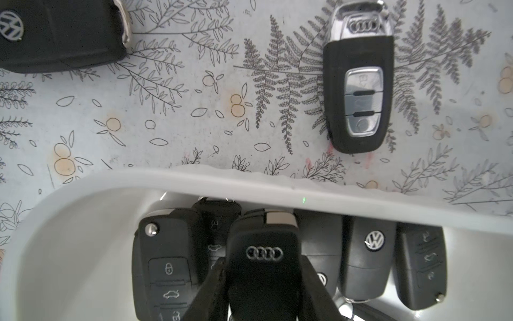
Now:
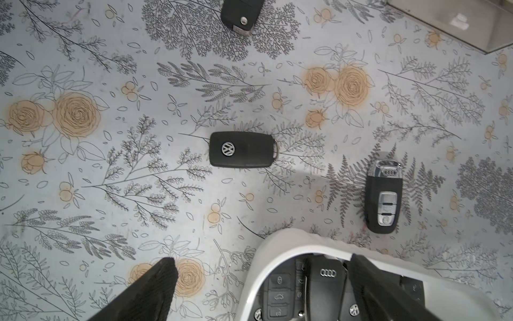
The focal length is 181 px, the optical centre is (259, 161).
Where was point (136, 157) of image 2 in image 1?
out of view
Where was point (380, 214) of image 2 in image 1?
[350, 116]
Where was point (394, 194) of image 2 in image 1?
[377, 71]
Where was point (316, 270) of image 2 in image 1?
[218, 228]
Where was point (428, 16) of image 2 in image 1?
out of view
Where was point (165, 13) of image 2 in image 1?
out of view
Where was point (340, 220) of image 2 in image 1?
[285, 143]
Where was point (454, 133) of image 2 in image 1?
out of view
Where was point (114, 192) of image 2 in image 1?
out of view
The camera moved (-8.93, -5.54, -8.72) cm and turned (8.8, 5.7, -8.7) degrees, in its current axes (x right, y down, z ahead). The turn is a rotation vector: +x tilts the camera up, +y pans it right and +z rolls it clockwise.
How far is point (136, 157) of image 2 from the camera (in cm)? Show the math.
Match in image 1: out of view, so can't triangulate
Depth ≈ 17.7 cm
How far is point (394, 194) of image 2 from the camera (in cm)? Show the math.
Match in image 1: (377, 71)
Lens distortion: small, but non-square pixels can throw off triangulation
Depth ≈ 20.0 cm
